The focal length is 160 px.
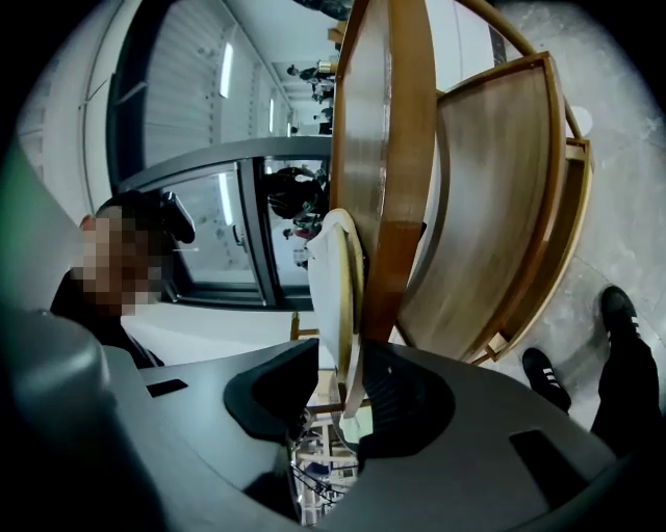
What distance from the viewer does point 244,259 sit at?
35.63 inches

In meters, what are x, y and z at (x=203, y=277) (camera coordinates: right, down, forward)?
(-1.010, 0.109, 0.958)

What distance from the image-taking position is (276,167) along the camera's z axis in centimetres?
67.1

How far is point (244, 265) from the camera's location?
3.053 ft

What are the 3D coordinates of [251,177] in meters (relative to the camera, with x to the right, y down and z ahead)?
(-0.380, -0.377, 0.582)

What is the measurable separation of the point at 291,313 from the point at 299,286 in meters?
0.239

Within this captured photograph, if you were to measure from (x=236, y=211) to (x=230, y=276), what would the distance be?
0.493 m

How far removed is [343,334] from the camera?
0.320 feet

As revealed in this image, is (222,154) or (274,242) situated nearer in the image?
(222,154)

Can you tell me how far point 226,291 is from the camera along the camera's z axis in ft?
3.199

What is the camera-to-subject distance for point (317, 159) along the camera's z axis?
62.4cm

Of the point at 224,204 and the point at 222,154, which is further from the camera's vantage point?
the point at 224,204

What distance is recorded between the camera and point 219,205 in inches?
27.74

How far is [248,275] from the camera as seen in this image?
97.9 cm

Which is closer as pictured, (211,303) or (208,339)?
(208,339)

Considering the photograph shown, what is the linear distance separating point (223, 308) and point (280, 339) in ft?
1.594

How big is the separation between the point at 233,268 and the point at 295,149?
2.722 ft

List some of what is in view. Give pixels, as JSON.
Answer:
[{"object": "slipper", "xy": [335, 300]}, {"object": "table", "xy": [490, 208]}]
